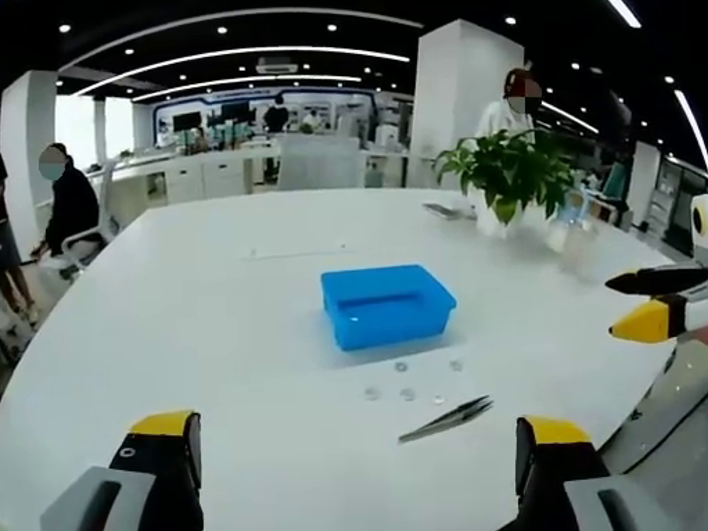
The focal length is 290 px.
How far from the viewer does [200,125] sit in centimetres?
420.2

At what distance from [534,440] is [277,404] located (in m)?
0.275

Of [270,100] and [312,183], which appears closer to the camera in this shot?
[312,183]

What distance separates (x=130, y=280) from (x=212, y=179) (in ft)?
7.244

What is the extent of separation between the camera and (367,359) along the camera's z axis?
1.168ft

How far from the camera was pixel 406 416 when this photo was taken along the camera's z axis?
0.279 metres

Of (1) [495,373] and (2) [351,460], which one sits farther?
(1) [495,373]

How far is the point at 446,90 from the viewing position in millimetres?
2763

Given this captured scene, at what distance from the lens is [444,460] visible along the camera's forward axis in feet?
0.746

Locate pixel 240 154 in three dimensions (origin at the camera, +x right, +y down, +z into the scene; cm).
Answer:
(-103.2, -101.1, 238.3)

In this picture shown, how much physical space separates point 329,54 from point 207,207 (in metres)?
5.054

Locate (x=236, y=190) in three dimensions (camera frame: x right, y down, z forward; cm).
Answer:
(-108.6, -69.4, 248.5)

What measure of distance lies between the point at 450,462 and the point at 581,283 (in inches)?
23.24

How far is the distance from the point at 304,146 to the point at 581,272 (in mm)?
1662

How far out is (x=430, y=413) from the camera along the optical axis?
0.921 ft

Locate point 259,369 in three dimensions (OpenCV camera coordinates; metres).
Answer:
(-0.116, 0.127, 0.330)

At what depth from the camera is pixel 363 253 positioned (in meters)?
0.633

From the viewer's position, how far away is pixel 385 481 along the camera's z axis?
0.211m

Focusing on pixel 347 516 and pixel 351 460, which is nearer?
pixel 347 516

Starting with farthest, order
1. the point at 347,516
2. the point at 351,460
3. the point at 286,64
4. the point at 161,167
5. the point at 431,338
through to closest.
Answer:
1. the point at 286,64
2. the point at 161,167
3. the point at 431,338
4. the point at 351,460
5. the point at 347,516

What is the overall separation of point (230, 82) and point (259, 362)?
5972 millimetres

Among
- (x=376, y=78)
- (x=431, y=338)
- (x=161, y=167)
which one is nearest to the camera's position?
(x=431, y=338)

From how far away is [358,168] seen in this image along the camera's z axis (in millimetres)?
1977
